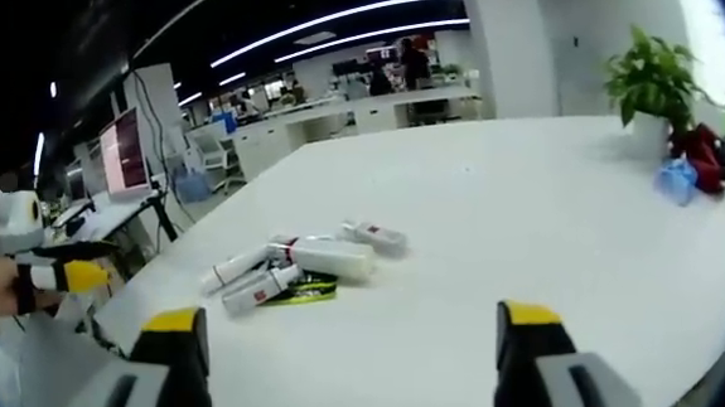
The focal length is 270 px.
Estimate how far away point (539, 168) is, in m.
0.499
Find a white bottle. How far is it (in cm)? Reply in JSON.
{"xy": [334, 257], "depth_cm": 34.0}
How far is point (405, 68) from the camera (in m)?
4.050
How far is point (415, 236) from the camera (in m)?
0.400
